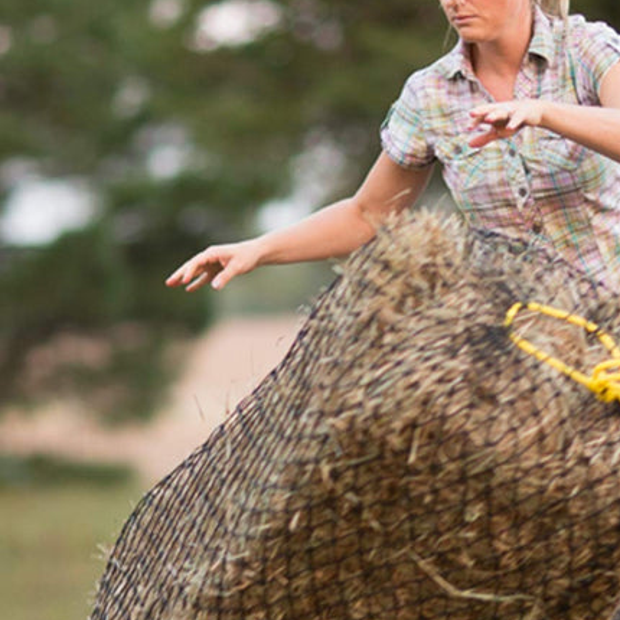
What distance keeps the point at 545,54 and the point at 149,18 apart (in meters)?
29.7

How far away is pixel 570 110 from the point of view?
553 cm

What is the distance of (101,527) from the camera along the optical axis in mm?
35466

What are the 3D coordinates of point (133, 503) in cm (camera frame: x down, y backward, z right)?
(36, -679, -33)

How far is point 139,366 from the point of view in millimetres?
42864

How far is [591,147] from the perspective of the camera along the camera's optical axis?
5.66m

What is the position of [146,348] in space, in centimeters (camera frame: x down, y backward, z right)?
(45, -4286, -192)

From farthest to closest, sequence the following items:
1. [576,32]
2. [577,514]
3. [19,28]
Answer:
[19,28]
[576,32]
[577,514]

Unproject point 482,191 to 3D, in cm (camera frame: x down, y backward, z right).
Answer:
(-21, -636, 30)

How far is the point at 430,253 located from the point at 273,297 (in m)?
38.7

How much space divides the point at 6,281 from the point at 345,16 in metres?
13.0

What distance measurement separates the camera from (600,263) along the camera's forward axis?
6347mm

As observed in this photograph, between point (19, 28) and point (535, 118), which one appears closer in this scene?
point (535, 118)

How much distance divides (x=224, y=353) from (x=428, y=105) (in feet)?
131

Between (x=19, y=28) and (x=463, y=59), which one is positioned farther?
(x=19, y=28)

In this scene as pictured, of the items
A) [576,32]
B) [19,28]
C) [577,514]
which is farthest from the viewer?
[19,28]

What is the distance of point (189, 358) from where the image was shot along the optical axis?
43540 millimetres

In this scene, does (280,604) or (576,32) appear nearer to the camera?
(280,604)

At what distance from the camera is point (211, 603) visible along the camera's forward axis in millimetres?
5194

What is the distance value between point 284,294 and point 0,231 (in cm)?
404

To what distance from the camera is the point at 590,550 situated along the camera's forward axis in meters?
4.96

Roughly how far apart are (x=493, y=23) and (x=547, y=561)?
4.76 feet

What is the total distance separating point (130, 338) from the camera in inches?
1689
